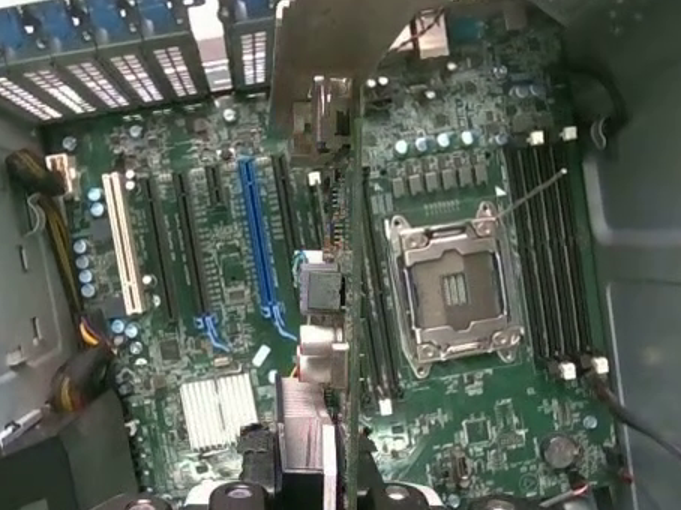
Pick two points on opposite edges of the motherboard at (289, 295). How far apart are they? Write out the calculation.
True size ≈ 30.3 cm
Opposite edges: (109, 328), (590, 240)
Apparent size = √((590 − 109)² + (328 − 240)²) = 489 px
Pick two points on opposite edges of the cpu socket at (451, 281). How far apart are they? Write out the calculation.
True size ≈ 8.2 cm
Opposite edges: (441, 225), (465, 356)
Apparent size = √((465 − 441)² + (356 − 225)²) = 133 px
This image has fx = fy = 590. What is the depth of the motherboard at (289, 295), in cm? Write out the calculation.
Depth = focal length × true size / apparent size = 590 × 30.3 / 489 = 36.6 cm
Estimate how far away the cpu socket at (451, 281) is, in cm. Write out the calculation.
Depth = focal length × true size / apparent size = 590 × 8.2 / 133 = 36.4 cm
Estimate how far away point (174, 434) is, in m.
0.369
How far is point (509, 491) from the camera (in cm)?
37.3
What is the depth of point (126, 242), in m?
0.349
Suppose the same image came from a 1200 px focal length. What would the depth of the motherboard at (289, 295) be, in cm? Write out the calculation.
Depth = focal length × true size / apparent size = 1200 × 30.3 / 489 = 74.4 cm
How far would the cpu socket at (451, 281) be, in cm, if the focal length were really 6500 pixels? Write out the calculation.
Depth = focal length × true size / apparent size = 6500 × 8.2 / 133 = 400.8 cm
